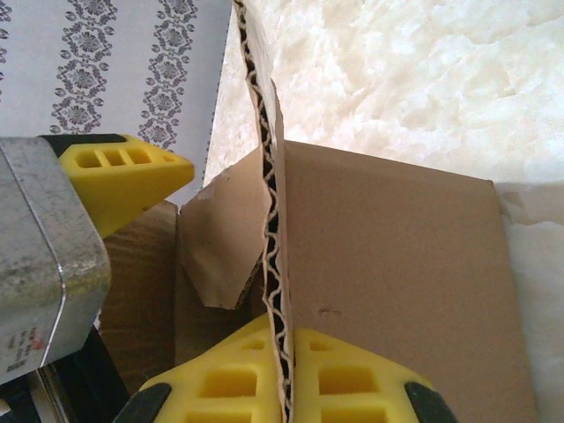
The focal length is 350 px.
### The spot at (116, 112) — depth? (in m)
0.605 m.

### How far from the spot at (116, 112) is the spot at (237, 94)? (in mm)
227 mm.

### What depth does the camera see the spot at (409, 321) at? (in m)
0.144 m.

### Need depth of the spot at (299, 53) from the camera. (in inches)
16.8 in.

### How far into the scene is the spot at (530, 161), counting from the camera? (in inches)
8.4 in.

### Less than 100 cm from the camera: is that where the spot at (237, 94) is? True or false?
True.

